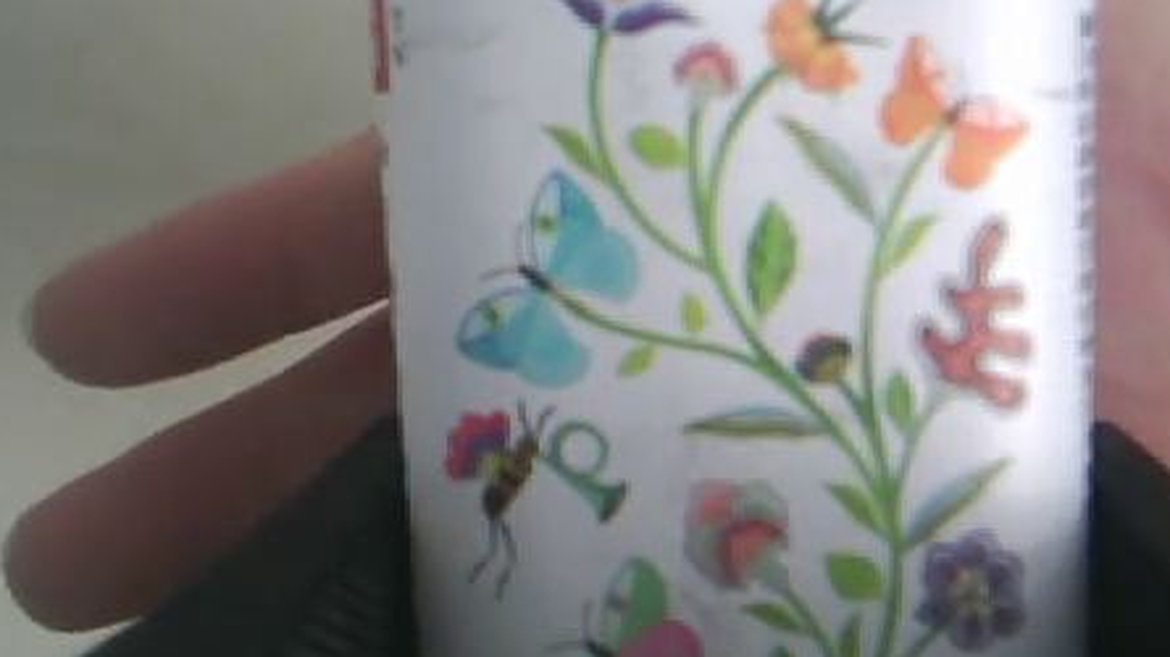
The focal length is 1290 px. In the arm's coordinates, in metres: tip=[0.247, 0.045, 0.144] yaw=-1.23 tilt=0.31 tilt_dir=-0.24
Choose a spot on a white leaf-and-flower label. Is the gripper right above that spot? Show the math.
White leaf-and-flower label: at (750, 335)
Spot straight below the gripper: (760, 517)
Error right in the picture ~ -0.007 m
Error up in the picture ~ 0.024 m
Picture right, in the arm's axes = (cos(yaw), sin(yaw)) = (cos(-1.23), sin(-1.23)) = (0.334, -0.942)
Picture up, in the arm's axes = (-sin(yaw), cos(yaw)) = (0.942, 0.334)
Move = error right * picture right + error up * picture up = -0.007 * (0.334, -0.942) + 0.024 * (0.942, 0.334) = (0.020, 0.015) m
Target = tip + move = (0.247, 0.045) + (0.020, 0.015) = (0.267, 0.060) m
Distance to move = sqrt(0.020**2 + 0.015**2) = 0.025 m
Lined up (within 0.02 m)? 0.025 >= 0.02, so no
